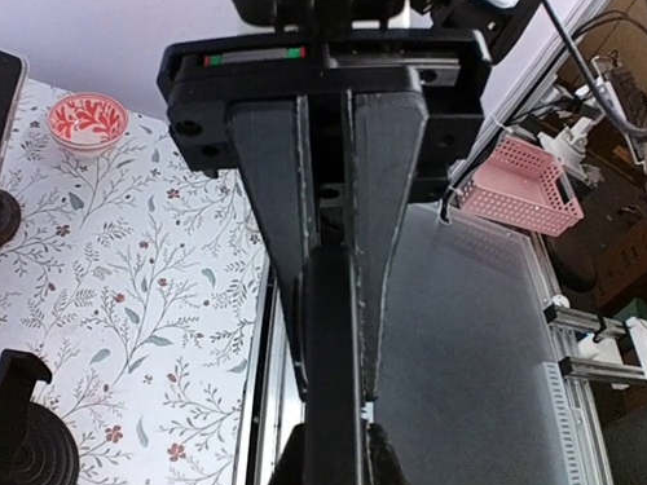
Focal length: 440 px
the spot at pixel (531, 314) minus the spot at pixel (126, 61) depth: 9.8 cm
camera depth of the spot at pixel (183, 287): 50.1 cm
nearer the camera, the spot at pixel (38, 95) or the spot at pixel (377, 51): the spot at pixel (377, 51)
